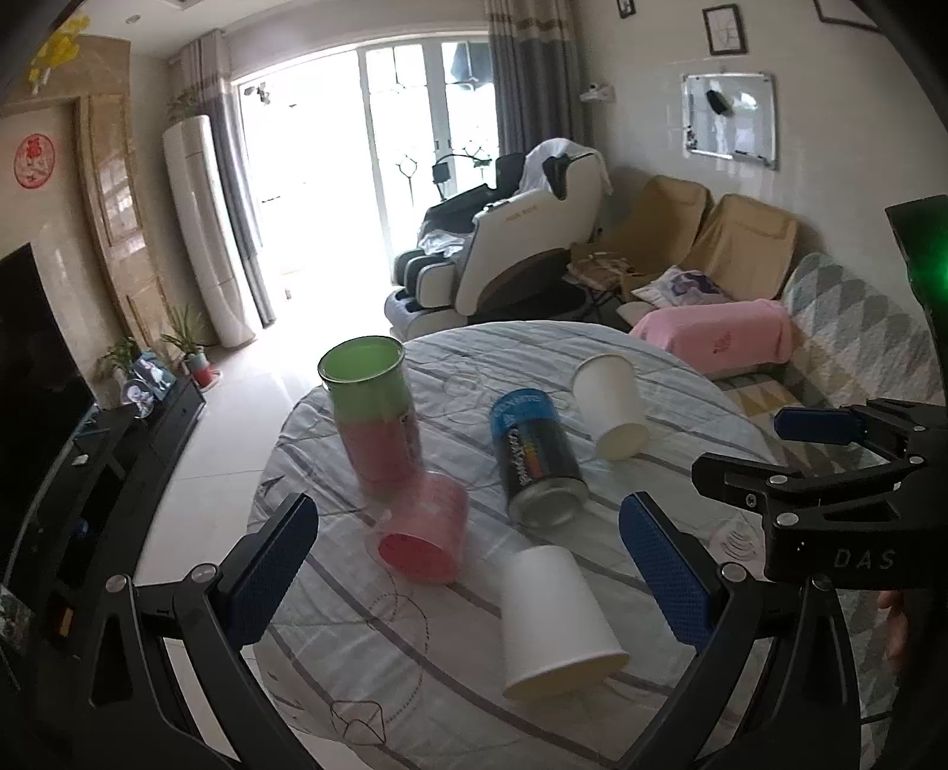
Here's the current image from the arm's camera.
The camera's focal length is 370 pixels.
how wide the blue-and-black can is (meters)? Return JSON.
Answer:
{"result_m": 0.059}
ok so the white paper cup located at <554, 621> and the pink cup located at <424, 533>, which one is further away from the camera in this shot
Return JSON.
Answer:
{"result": "pink cup"}
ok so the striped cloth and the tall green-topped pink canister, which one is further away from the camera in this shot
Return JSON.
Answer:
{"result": "tall green-topped pink canister"}
